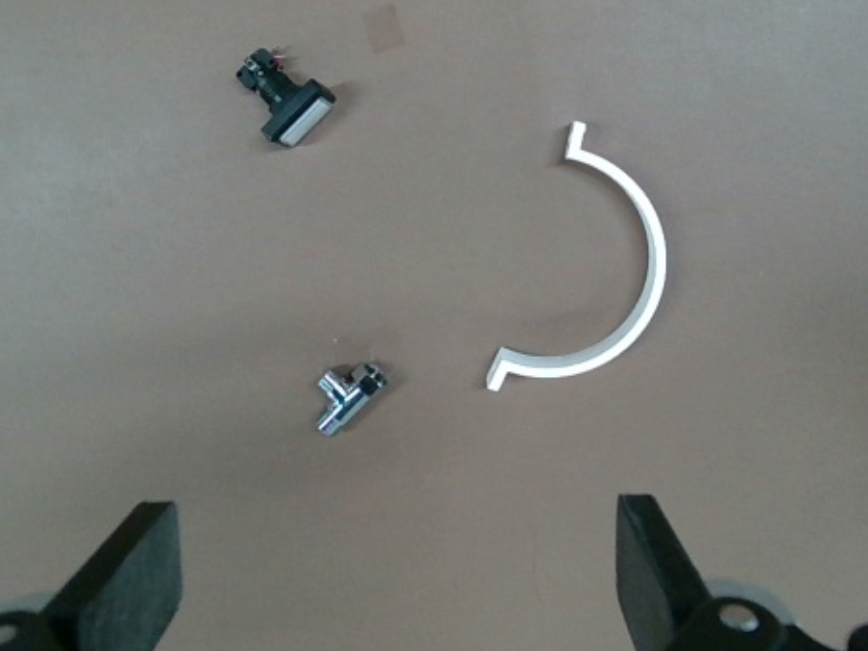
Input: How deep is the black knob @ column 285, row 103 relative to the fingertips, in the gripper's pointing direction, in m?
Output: 0.349
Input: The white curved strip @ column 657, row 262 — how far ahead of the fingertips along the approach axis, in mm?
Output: 348
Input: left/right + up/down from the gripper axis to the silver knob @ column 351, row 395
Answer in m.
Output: left 0.059; down 0.083
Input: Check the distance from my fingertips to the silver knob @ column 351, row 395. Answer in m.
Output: 0.371
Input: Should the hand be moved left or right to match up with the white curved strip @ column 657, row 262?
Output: right
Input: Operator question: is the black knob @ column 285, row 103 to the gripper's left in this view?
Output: Yes.
